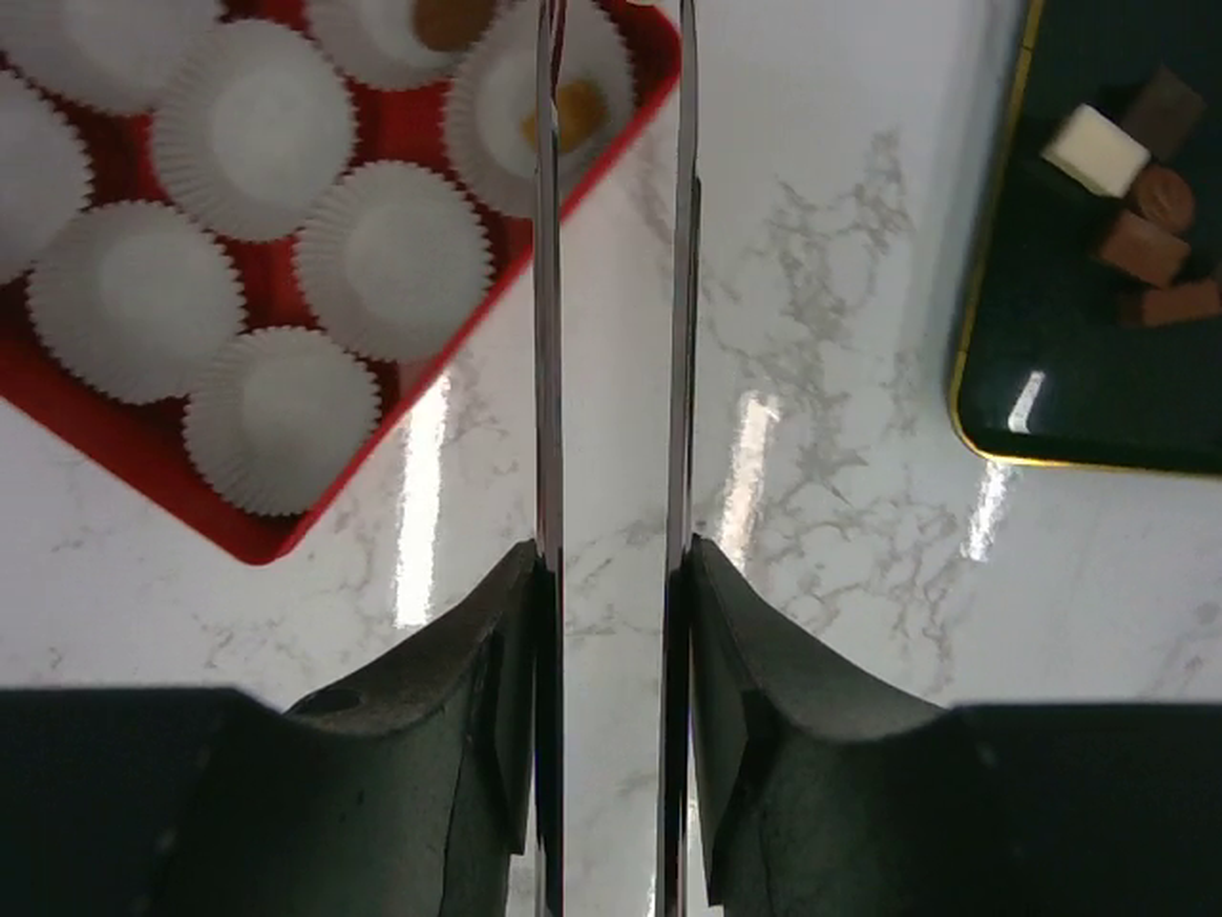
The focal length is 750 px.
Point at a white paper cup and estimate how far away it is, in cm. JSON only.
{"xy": [392, 256], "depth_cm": 30.2}
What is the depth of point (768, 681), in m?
0.080
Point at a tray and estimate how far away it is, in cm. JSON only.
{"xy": [134, 444], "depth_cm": 28.7}
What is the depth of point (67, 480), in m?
0.328
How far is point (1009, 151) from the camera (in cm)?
30.7
